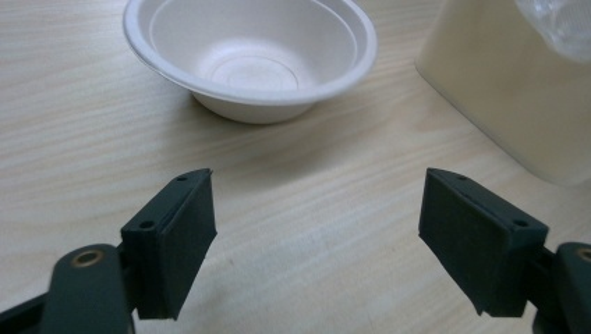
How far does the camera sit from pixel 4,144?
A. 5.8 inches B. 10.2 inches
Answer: A
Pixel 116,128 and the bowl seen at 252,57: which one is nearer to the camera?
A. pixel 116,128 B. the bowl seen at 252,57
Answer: A
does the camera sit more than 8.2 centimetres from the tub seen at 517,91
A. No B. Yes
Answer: B
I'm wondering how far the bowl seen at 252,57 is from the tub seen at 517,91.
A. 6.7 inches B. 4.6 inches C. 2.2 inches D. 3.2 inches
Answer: A
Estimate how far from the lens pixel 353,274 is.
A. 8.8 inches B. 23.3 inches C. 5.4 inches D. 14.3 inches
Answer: C
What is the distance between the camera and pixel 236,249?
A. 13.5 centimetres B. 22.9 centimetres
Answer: A
